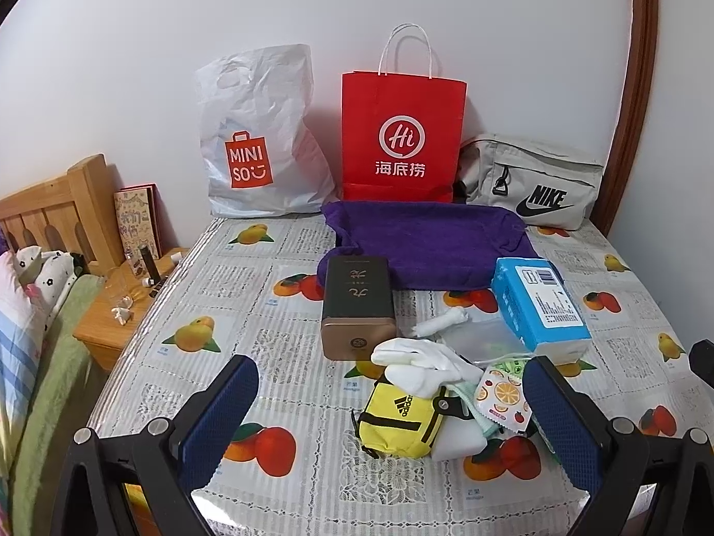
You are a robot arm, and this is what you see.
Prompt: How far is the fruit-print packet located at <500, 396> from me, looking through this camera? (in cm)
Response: Approximately 27.8 cm.

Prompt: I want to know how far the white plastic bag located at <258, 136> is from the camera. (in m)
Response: Approximately 0.463 m.

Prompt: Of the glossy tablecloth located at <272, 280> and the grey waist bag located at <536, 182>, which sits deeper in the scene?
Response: The grey waist bag.

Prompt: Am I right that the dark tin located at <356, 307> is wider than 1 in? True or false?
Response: True.

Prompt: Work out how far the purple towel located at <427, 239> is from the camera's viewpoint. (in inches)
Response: Approximately 22.4 in.

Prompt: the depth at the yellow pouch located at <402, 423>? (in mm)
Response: Approximately 268 mm.

